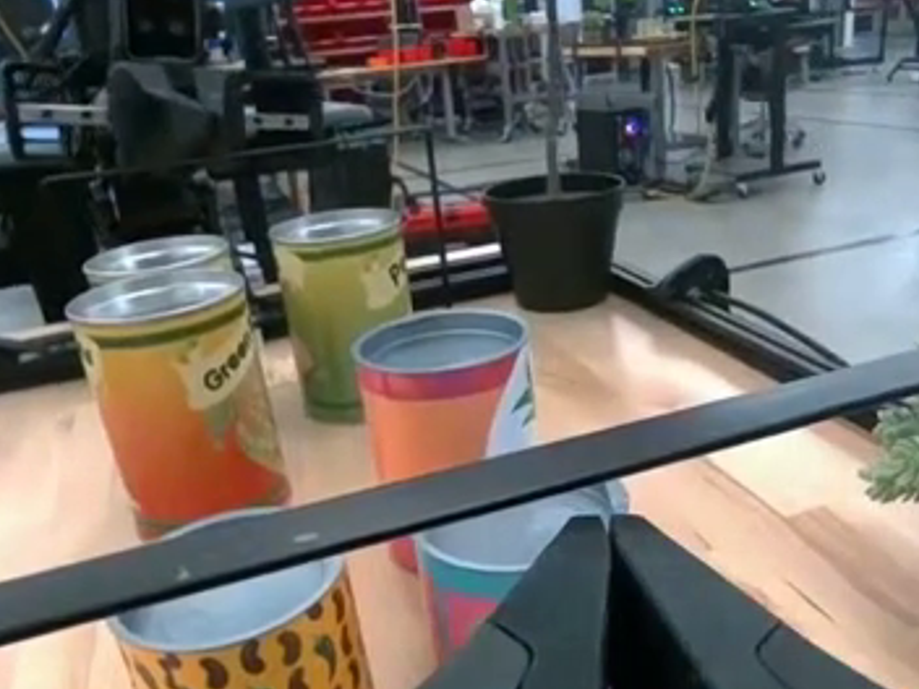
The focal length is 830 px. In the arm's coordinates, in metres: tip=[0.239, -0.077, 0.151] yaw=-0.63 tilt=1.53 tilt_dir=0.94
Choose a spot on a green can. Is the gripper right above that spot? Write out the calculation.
Green can: pixel (340, 249)
Going straight down, the gripper lands: below the image
Error right in the image ≈ -0.110 m
Error up in the image ≈ 0.321 m
Image right, in the arm's axes = (cos(yaw), sin(yaw)) = (cos(-0.63), sin(-0.63)) = (0.808, -0.589)
Image up, in the arm's axes = (-sin(yaw), cos(yaw)) = (0.589, 0.808)
Move = error right × image right + error up × image up = -0.110 × (0.808, -0.589) + 0.321 × (0.589, 0.808) = (0.100, 0.324) m
Goal = tip + move = (0.239, -0.077) + (0.100, 0.324) = (0.339, 0.247) m
Length of the move = √(0.100² + 0.324²) = 0.339 m
Lined up (within 0.02 m)? 0.339 ≥ 0.02, so no
